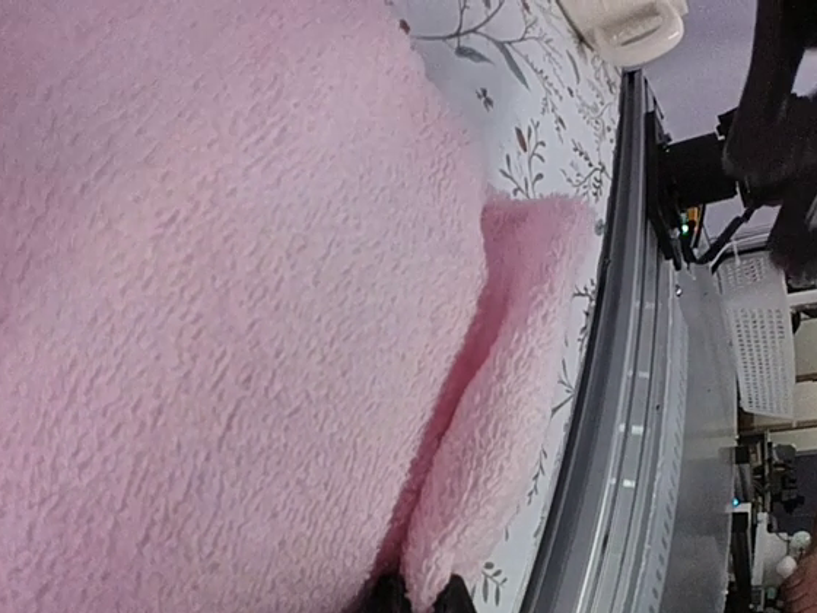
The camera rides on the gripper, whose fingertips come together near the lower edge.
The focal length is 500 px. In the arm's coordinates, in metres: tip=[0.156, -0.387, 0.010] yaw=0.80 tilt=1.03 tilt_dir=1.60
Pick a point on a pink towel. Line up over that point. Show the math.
Pink towel: pixel (258, 339)
Spot straight below the gripper: (420, 595)
Error right in the picture ≈ -0.040 m
Error up in the picture ≈ 0.046 m
Picture right, in the arm's axes = (cos(yaw), sin(yaw)) = (cos(0.80), sin(0.80)) = (0.697, 0.717)
Picture up, in the arm's axes = (-sin(yaw), cos(yaw)) = (-0.717, 0.697)
Move = error right * picture right + error up * picture up = -0.040 * (0.697, 0.717) + 0.046 * (-0.717, 0.697) = (-0.061, 0.003) m
Goal = tip + move = (0.156, -0.387) + (-0.061, 0.003) = (0.095, -0.384) m
Distance to move = sqrt((-0.061)^2 + 0.003^2) = 0.061 m
Lined up already (within 0.02 m)? 0.061 >= 0.02, so no
